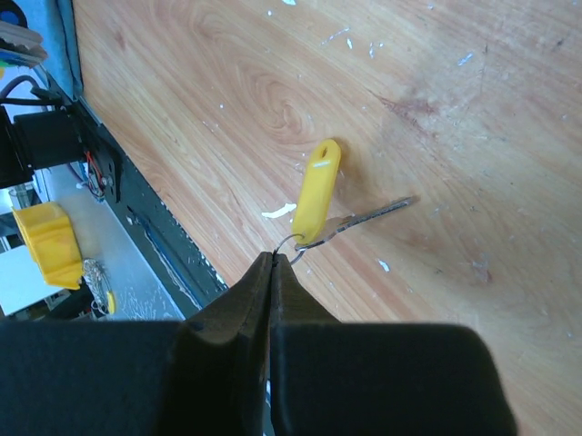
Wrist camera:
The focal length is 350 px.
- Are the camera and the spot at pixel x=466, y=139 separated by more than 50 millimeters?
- Yep.
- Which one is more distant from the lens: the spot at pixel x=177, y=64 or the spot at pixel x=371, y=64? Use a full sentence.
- Of the spot at pixel x=177, y=64 and the spot at pixel x=371, y=64, the one farther from the camera is the spot at pixel x=177, y=64.
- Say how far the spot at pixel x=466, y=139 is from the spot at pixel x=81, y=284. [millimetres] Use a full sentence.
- The spot at pixel x=466, y=139 and the spot at pixel x=81, y=284 sit about 905 millimeters from each other.
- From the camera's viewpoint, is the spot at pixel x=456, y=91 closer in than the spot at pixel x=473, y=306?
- Yep.
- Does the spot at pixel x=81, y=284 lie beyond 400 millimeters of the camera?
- Yep.
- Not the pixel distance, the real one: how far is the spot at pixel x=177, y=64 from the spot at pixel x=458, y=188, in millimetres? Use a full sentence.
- The distance from the spot at pixel x=177, y=64 to the spot at pixel x=458, y=188 is 196 millimeters.
